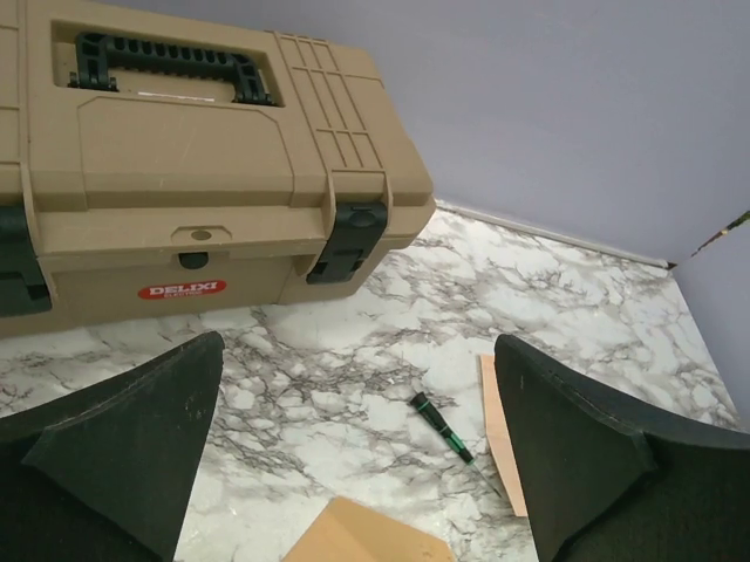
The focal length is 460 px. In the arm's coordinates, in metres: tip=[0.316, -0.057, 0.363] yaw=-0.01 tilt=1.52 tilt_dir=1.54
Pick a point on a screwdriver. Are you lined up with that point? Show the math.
Screwdriver: at (420, 403)
Going straight down, the gripper lands at: (224, 522)
Error right in the picture ≈ 0.192 m
Error up in the picture ≈ 0.136 m
Picture right, in the arm's axes = (cos(yaw), sin(yaw)) = (cos(-0.01), sin(-0.01)) = (1.000, -0.010)
Picture up, in the arm's axes = (-sin(yaw), cos(yaw)) = (0.010, 1.000)
Move = error right · picture right + error up · picture up = 0.192 · (1.000, -0.010) + 0.136 · (0.010, 1.000) = (0.193, 0.134) m
Target = tip + move = (0.316, -0.057) + (0.193, 0.134) = (0.509, 0.077) m
Distance to move = √(0.193² + 0.134²) = 0.235 m
Lined up (within 0.02 m)? 0.235 ≥ 0.02, so no
